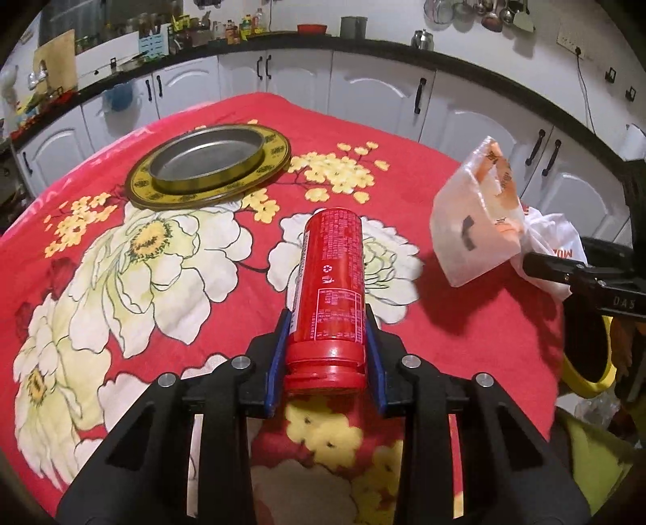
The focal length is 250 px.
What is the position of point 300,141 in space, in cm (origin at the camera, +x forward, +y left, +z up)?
(28.7, 2.8, 14.3)

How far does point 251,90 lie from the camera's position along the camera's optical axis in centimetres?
105.2

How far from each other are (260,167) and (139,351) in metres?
0.201

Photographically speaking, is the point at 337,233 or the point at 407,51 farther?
the point at 407,51

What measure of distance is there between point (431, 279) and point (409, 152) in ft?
0.683

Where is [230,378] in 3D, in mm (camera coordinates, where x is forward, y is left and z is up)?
(67, 29, -38)

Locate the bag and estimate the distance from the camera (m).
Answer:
[472, 234], 0.102 m

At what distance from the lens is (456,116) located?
0.593m

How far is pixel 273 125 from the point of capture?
32.1cm

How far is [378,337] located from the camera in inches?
3.60

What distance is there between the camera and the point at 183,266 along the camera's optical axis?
148 millimetres

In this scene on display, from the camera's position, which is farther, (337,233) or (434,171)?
(434,171)

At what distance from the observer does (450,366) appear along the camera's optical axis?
0.125 meters

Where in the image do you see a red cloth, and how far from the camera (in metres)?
(464, 323), 0.146 metres

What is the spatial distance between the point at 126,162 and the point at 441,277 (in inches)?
15.91

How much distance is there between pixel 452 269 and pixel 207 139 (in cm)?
32.0

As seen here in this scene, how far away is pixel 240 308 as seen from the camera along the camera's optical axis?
0.140m

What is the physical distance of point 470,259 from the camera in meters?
0.107

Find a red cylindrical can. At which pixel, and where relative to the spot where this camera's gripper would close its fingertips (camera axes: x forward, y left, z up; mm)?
[329, 283], offset (-28, -3, 24)

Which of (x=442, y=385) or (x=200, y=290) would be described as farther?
(x=200, y=290)
